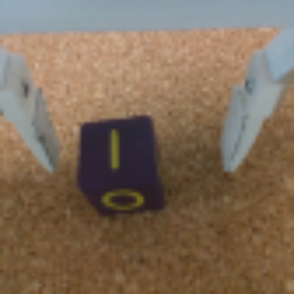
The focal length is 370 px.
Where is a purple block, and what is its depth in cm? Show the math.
Location: (117, 173)
Edges: (80, 170), (156, 161)
Span in the image = sqrt((156 - 80)**2 + (170 - 161)**2) = 77 px
Real span ~ 3.3 cm
Distance = focal length * real span / span in the image = 370 * 3.3 / 77 = 15.9 cm
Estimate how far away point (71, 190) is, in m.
0.199
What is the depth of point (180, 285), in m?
0.169
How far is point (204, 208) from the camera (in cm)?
18.5
